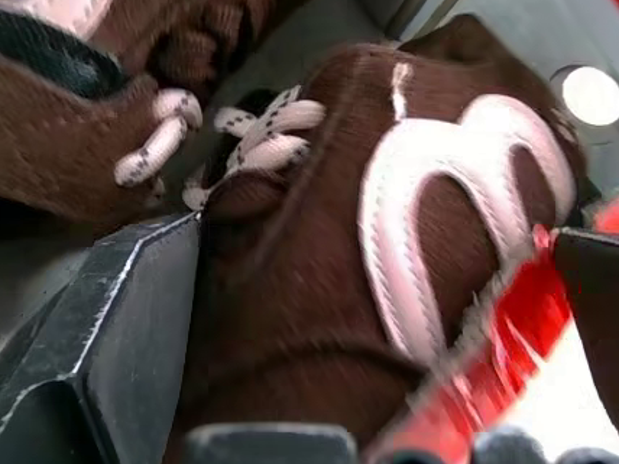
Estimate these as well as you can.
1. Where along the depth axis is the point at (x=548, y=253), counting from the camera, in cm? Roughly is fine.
Depth: 11 centimetres.
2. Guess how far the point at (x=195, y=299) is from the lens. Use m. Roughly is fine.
0.10 metres from the camera.
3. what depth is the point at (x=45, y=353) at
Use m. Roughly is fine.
0.06 metres from the camera.
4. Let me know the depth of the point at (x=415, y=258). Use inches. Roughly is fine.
Estimated at 4 inches.
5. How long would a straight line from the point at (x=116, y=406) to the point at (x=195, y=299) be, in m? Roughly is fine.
The distance is about 0.04 metres.
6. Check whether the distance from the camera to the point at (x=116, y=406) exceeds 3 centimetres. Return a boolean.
True
